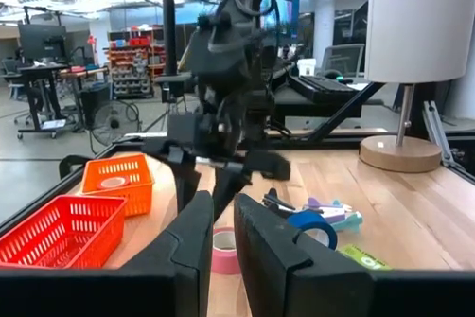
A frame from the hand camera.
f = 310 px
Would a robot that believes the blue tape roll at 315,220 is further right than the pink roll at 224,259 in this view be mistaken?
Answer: no
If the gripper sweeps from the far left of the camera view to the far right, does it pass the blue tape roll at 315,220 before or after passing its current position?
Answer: after
